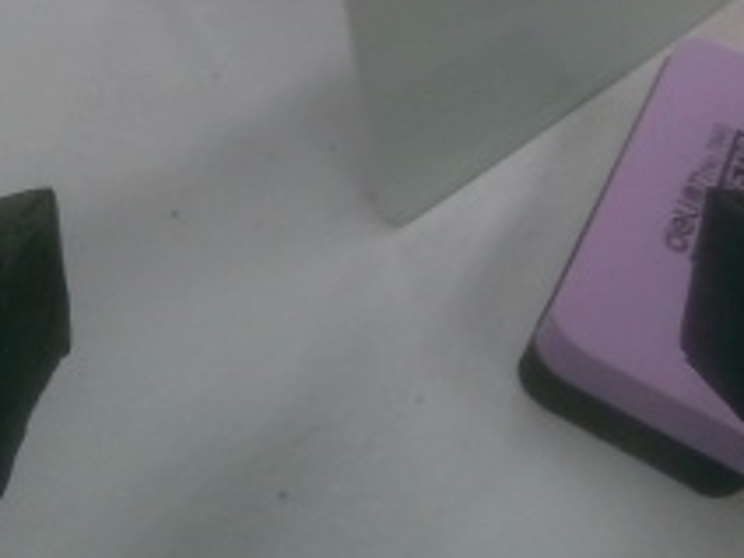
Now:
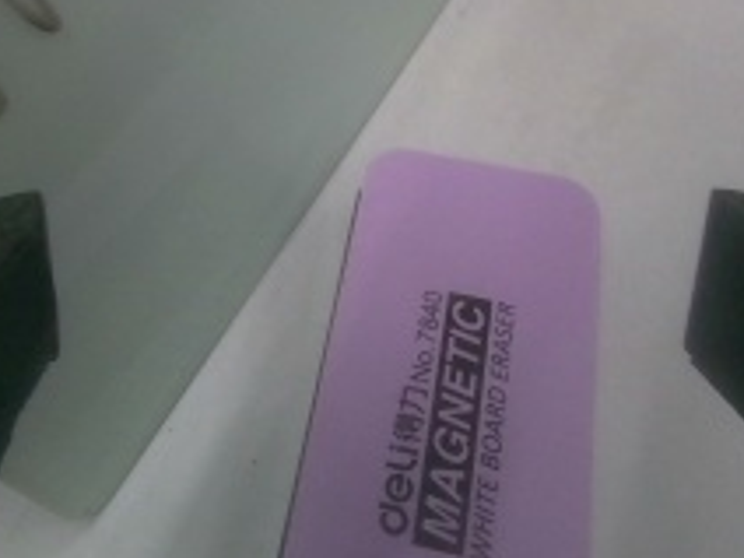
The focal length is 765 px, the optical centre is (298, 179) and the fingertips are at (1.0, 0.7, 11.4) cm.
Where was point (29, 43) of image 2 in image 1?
out of view
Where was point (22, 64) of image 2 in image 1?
out of view
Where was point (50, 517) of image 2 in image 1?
[365, 213]
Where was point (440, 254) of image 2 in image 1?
[731, 107]
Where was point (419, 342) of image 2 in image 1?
[708, 150]
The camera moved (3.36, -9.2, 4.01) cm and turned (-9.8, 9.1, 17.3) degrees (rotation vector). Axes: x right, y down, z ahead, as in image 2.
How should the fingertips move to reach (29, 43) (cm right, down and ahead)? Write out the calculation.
Match in image 1: out of view, so can't triangulate
Estimated depth ≈ 11.6 cm
Right of the camera = (x - centre x) * depth / focal length = (29 - 298) * 11.6 / 765 = -4.1 cm
Down from the camera = (y - centre y) * depth / focal length = (43 - 179) * 11.6 / 765 = -2.1 cm
Offset = (right, down, depth) - fingertips = (-4.1, -2.1, 11.6) - (1.0, 0.7, 11.4) = (-5.1, -2.8, 0.2) cm
If I closed now, would that point be between the fingertips? no
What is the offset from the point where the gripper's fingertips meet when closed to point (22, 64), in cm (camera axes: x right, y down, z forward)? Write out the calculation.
Match in image 1: out of view, so can't triangulate
Estimated depth ≈ 11.6 cm
Right of the camera = (x - centre x) * depth / focal length = (22 - 298) * 11.6 / 765 = -4.2 cm
Down from the camera = (y - centre y) * depth / focal length = (64 - 179) * 11.6 / 765 = -1.7 cm
Offset = (right, down, depth) - fingertips = (-4.2, -1.7, 11.6) - (1.0, 0.7, 11.4) = (-5.2, -2.4, 0.2) cm
If I closed now, would that point be between the fingertips? no
